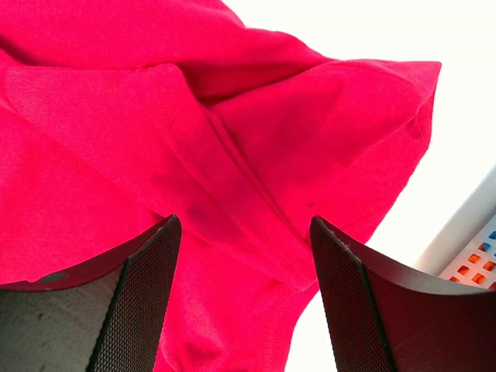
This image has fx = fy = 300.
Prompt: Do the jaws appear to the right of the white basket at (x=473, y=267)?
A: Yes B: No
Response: B

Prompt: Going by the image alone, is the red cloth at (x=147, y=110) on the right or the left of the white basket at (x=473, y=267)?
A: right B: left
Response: B

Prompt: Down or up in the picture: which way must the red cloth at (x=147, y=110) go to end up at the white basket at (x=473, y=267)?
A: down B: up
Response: A

